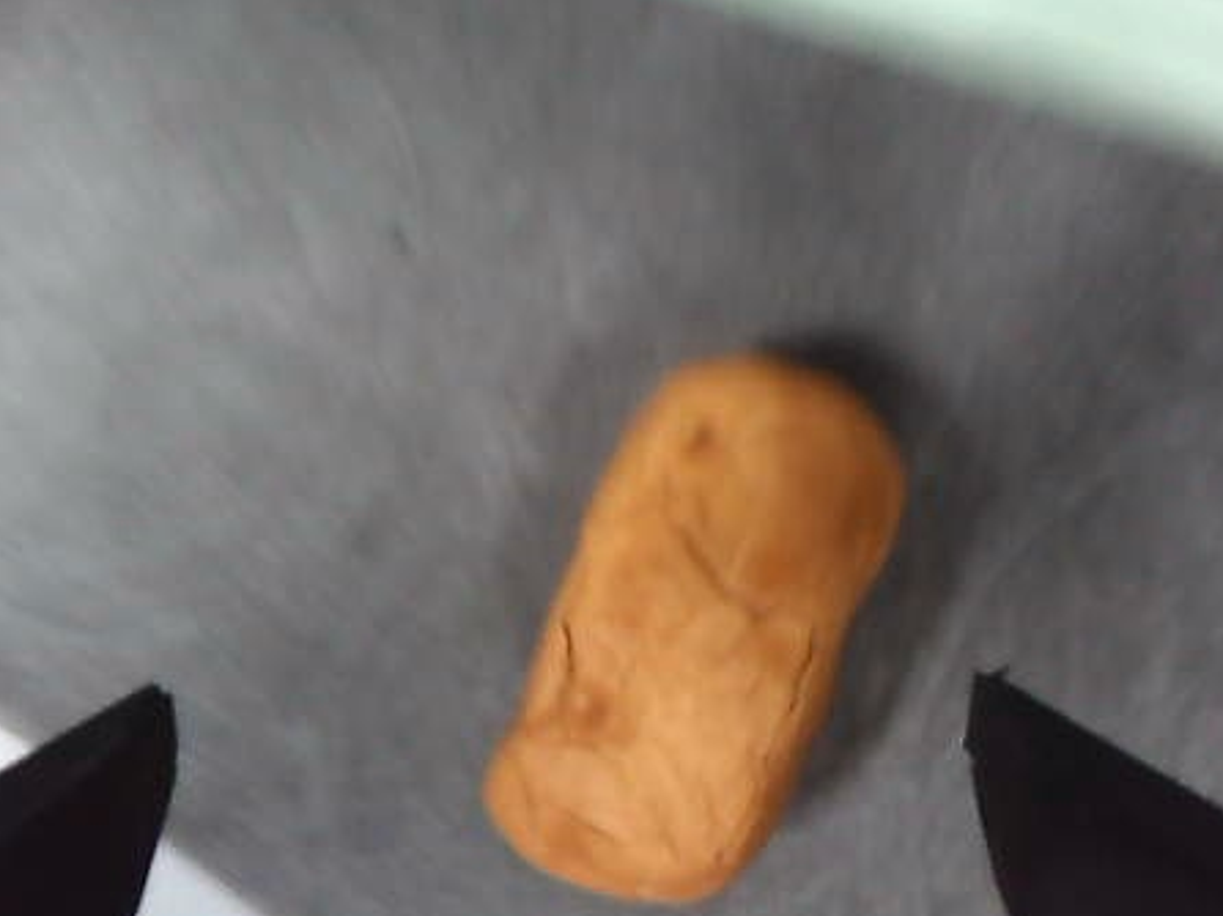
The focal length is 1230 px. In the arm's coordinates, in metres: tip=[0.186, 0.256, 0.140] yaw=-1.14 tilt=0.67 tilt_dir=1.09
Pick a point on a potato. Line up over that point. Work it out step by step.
Potato: pixel (700, 626)
Spot straight below the gripper: (769, 684)
Error right in the picture ≈ -0.009 m
Error up in the picture ≈ 0.009 m
Picture right, in the arm's axes = (cos(yaw), sin(yaw)) = (cos(-1.14), sin(-1.14)) = (0.418, -0.909)
Picture up, in the arm's axes = (-sin(yaw), cos(yaw)) = (0.909, 0.418)
Move = error right · picture right + error up · picture up = -0.009 · (0.418, -0.909) + 0.009 · (0.909, 0.418) = (0.004, 0.012) m
Target = tip + move = (0.186, 0.256) + (0.004, 0.012) = (0.190, 0.268) m
Length of the move = √(0.004² + 0.012²) = 0.013 m
Lined up before the move (within 0.02 m)? 0.013 < 0.02, so yes
